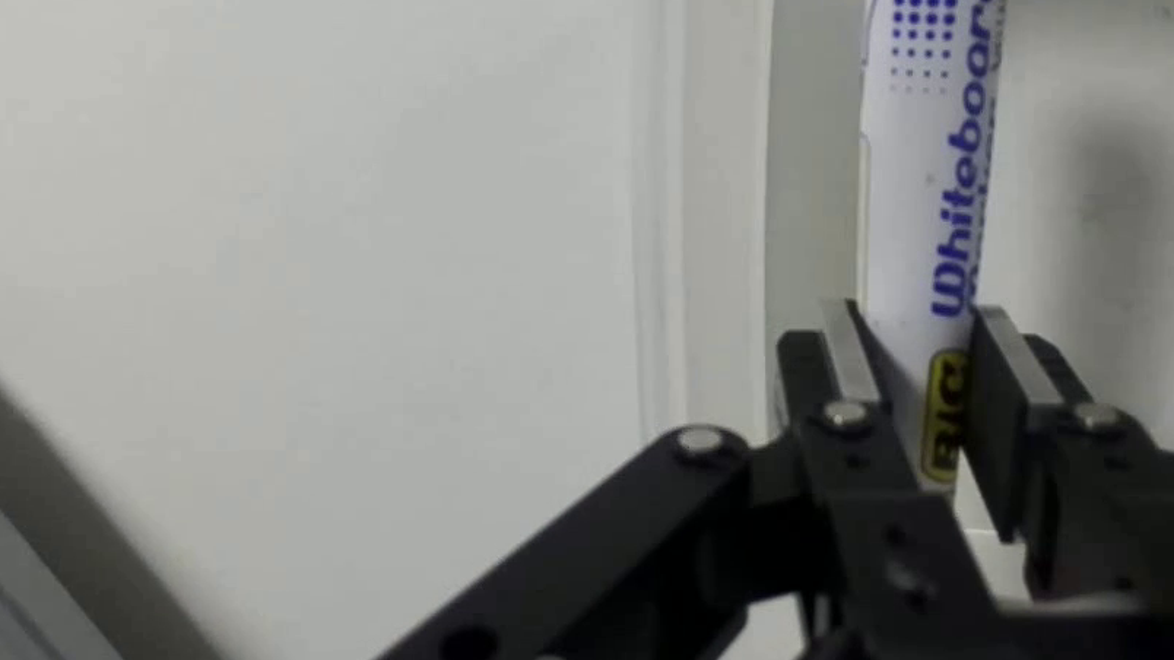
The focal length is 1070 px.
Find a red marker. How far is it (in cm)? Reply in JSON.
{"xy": [942, 104], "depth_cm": 14.8}
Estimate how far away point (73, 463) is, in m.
0.279
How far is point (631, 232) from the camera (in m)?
0.235
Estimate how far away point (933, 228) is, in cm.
15.3
